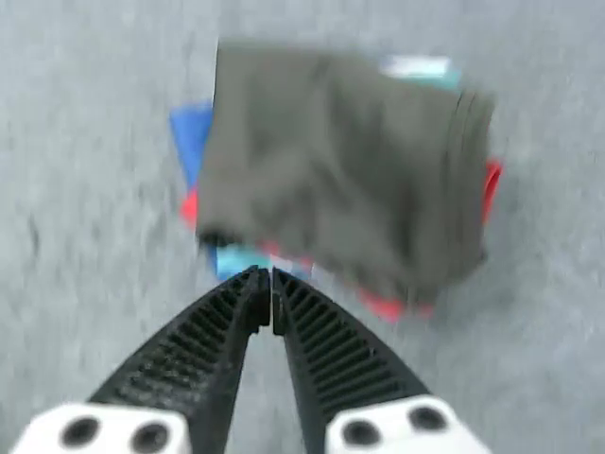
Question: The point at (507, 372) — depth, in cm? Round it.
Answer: Roughly 31 centimetres from the viewpoint.

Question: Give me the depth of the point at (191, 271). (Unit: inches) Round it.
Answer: It's about 12 inches away.

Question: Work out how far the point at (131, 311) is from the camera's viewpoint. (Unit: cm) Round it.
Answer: Close to 31 centimetres.

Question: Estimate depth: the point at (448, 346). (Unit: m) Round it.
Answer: I'd say 0.31 metres.

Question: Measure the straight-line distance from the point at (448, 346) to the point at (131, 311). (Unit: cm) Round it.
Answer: My estimate is 23 centimetres.

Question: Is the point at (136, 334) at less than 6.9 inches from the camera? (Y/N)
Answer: N

